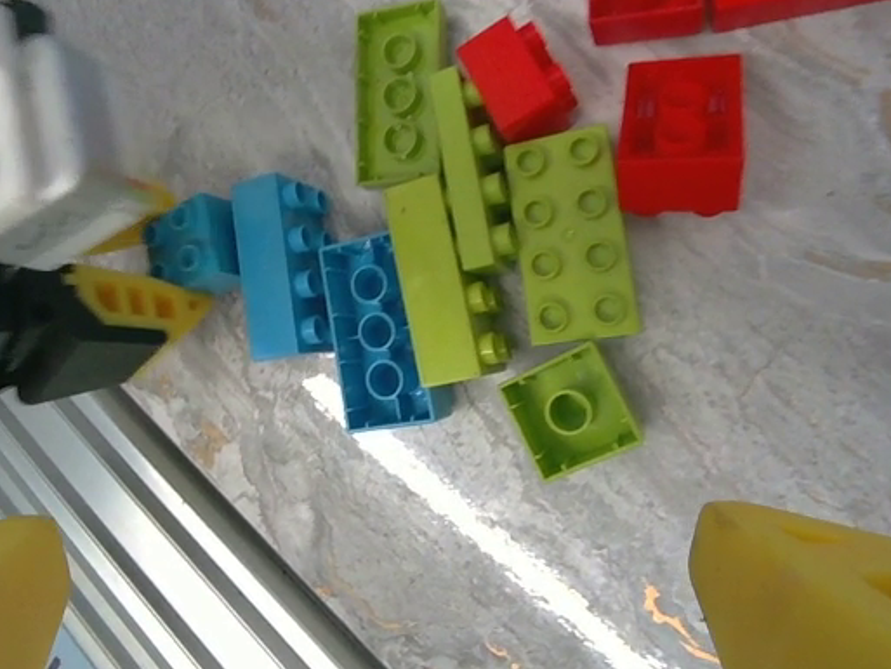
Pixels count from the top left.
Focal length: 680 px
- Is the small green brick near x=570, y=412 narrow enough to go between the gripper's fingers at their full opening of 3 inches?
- yes
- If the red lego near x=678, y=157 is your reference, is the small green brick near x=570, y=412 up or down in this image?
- down
